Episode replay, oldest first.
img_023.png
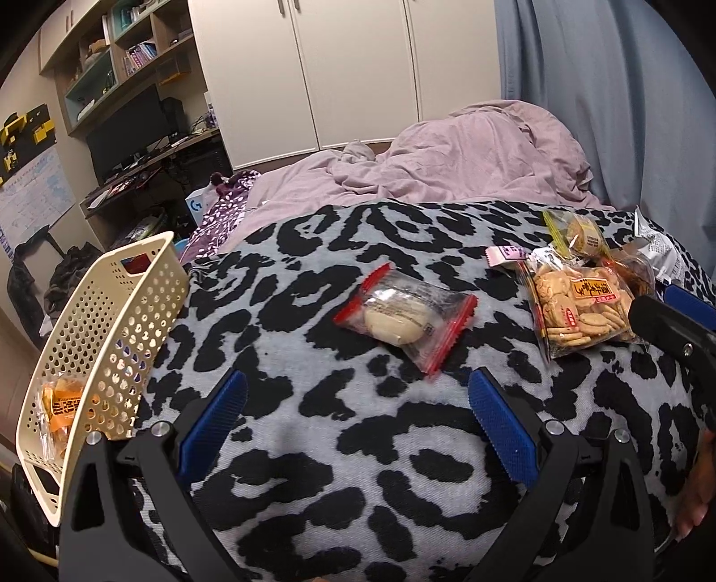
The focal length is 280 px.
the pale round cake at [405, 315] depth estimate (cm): 15.2
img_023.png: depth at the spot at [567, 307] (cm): 13.4
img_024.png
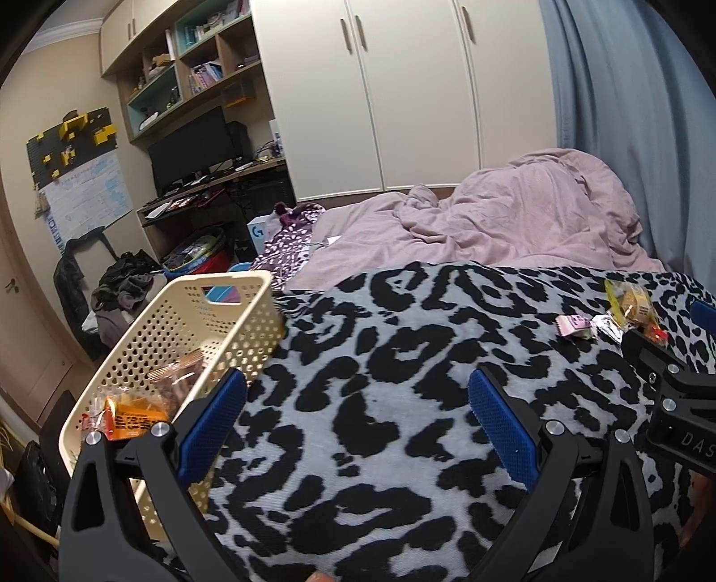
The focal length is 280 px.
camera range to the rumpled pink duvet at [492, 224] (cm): 68.5
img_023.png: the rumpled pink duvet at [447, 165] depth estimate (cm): 67.7
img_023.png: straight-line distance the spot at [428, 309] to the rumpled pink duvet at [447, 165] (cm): 67.4
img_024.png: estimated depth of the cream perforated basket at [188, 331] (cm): 34.3
